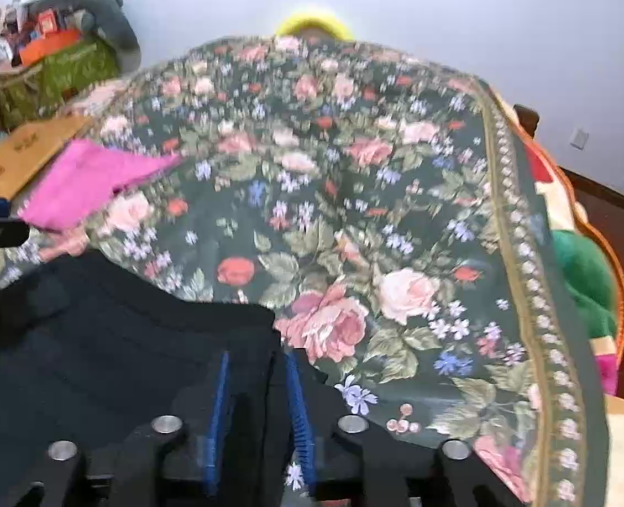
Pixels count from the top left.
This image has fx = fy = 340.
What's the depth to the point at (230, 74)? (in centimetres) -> 56.6 cm
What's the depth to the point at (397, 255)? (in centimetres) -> 29.0 cm
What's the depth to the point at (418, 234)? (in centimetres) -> 30.7 cm
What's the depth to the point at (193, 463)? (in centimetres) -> 6.1 cm
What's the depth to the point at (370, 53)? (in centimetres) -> 56.4 cm
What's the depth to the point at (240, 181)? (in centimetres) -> 30.3 cm
